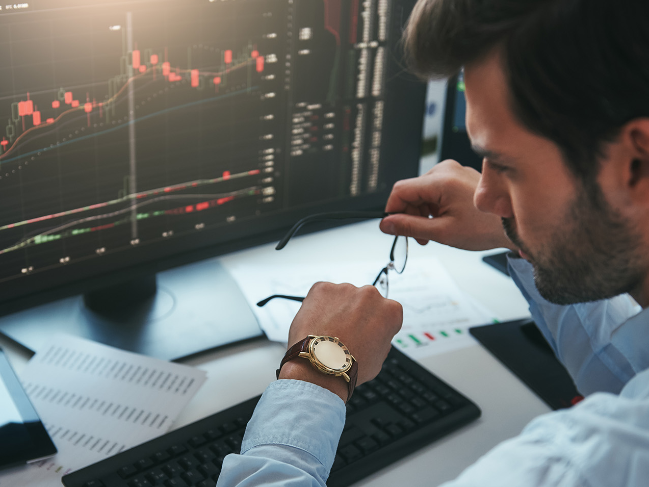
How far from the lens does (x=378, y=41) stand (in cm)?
102

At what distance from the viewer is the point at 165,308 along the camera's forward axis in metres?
1.06

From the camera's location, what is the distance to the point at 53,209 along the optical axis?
0.81 metres

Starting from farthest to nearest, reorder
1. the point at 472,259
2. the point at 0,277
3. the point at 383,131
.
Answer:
the point at 472,259, the point at 383,131, the point at 0,277

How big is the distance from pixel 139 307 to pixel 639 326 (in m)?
0.70

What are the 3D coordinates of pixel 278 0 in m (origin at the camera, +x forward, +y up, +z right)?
(0.88, 0.31, -0.06)

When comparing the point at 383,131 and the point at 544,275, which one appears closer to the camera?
the point at 544,275

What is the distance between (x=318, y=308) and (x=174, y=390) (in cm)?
23

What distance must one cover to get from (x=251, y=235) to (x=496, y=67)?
1.68 feet

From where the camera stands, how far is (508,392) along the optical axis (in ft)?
3.04

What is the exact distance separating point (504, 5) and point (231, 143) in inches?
17.9

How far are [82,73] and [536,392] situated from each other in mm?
696

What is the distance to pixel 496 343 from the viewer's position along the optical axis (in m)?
1.03

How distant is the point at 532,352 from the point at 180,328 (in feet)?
1.69

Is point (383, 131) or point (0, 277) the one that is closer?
point (0, 277)

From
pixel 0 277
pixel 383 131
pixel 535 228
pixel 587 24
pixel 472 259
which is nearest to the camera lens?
pixel 587 24

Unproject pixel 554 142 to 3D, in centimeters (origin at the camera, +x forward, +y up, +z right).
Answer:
(59, 9, 19)

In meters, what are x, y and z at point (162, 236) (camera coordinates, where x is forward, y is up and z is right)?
(0.93, 0.01, -0.22)

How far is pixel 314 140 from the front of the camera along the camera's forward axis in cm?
101

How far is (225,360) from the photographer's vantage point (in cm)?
97

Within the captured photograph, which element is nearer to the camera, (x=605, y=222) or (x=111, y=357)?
(x=605, y=222)

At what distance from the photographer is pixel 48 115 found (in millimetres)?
762

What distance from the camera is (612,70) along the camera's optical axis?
0.52m
